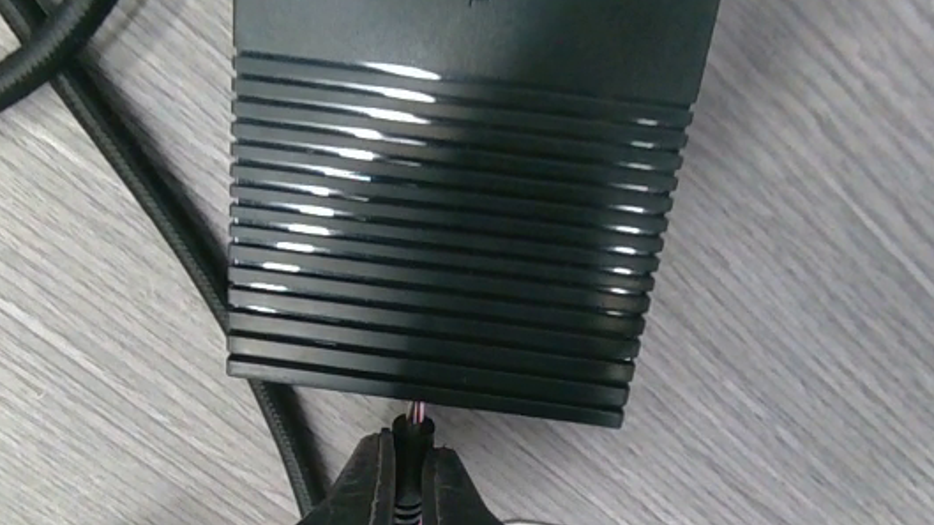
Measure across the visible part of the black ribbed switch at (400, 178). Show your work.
Physical size ≈ 6.5 cm
Opposite edges: (232, 174), (675, 186)
Apparent size = √((675 - 232)² + (186 - 174)²) = 443 px
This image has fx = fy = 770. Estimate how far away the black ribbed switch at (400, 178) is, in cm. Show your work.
Depth = focal length · physical size / apparent size = 770 · 6.5 / 443 = 11.3 cm
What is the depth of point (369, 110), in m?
0.11
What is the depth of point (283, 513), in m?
0.17
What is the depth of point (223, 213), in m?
0.14
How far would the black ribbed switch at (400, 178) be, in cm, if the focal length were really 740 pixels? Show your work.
Depth = focal length · physical size / apparent size = 740 · 6.5 / 443 = 10.9 cm
